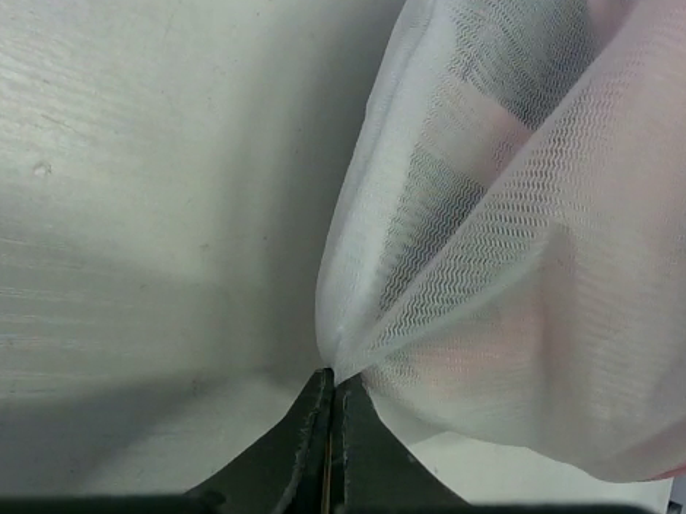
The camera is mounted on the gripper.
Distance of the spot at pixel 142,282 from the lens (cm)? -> 13.3 cm
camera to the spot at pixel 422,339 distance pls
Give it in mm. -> 138 mm
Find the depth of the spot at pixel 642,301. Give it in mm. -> 125 mm
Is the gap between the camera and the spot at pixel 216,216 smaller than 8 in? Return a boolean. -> True
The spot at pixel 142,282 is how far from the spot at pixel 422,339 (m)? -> 0.067 m
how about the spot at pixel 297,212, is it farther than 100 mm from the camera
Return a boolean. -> True
